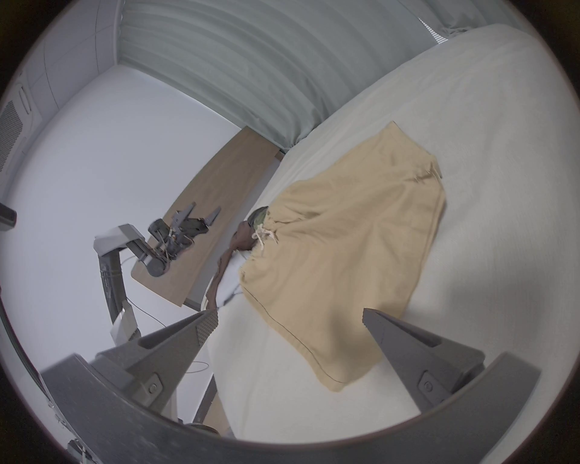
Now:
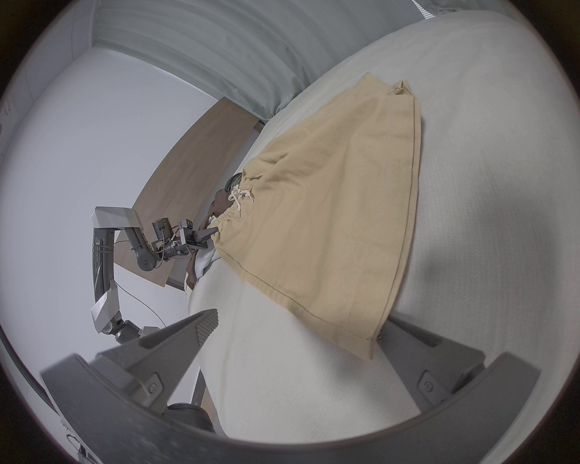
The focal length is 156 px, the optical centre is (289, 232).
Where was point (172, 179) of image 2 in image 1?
[196, 204]
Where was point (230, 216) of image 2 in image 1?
[254, 256]
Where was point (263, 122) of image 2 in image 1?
[283, 151]
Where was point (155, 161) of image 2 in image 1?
[180, 185]
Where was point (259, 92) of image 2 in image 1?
[280, 122]
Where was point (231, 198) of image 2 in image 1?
[255, 236]
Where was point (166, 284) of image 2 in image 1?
[183, 304]
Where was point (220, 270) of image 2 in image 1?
[243, 306]
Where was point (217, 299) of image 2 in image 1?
[240, 335]
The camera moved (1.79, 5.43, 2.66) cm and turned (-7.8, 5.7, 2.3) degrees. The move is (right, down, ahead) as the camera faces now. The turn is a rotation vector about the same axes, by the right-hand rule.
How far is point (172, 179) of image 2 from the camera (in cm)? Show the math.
Match in image 1: (196, 204)
Lens distortion: too large to triangulate
Depth by eye ≈ 84.0 cm
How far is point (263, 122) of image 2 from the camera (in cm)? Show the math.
Match in image 1: (283, 151)
Lens distortion: too large to triangulate
Depth by eye ≈ 123.5 cm
